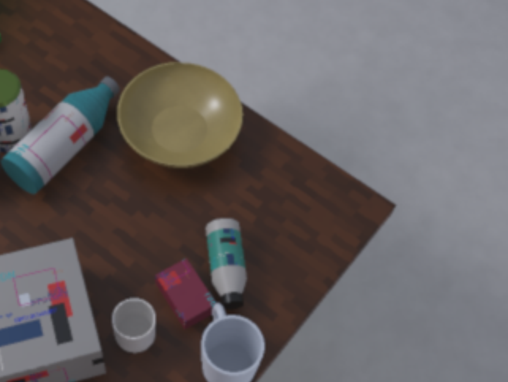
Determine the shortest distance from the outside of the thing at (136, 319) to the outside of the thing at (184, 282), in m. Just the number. 0.032
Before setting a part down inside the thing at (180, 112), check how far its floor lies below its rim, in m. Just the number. 0.043
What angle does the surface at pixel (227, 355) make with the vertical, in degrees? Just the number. 90
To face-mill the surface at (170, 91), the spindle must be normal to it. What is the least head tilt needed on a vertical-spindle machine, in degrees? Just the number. 31
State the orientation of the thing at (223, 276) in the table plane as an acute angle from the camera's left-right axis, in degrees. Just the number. 82
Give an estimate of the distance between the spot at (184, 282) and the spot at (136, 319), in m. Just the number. 0.080
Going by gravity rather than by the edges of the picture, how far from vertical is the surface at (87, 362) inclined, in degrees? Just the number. 1
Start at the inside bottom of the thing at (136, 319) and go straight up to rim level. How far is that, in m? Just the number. 0.051
